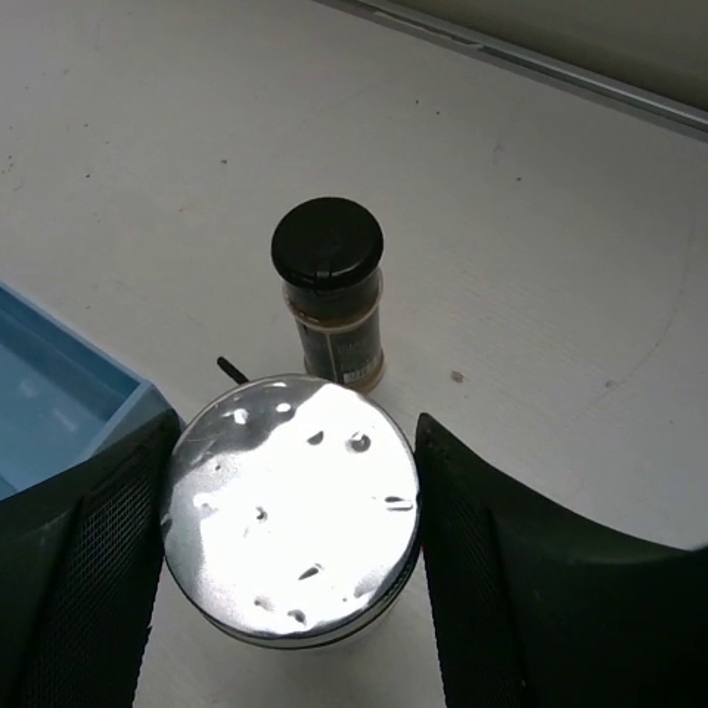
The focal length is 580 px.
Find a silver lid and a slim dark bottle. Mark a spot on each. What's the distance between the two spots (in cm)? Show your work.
Silver lid: pixel (289, 519), depth ≈ 11.8 cm
Slim dark bottle: pixel (329, 239), depth ≈ 20.7 cm
Difference across the image ≈ 7.7 cm
Depth difference = 20.7 - 11.8 = 8.9 cm
Straight-line distance = √(difference across the image² + depth difference²) = √(7.7² + 8.9²) = 11.8 cm
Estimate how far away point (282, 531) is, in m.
0.117
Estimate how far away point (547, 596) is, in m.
0.063
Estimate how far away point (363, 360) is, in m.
0.263
